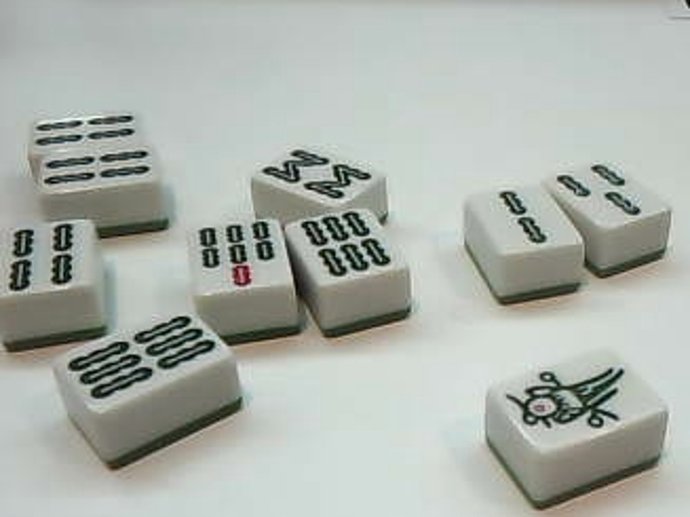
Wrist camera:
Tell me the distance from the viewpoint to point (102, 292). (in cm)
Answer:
33.3 centimeters
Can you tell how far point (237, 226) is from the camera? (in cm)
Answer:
34.9 centimeters
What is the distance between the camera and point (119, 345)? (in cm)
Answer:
29.7 centimeters
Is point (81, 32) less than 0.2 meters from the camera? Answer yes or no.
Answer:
No
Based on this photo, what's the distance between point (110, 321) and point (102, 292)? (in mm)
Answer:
16 millimeters
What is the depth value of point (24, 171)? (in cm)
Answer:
43.8 centimeters
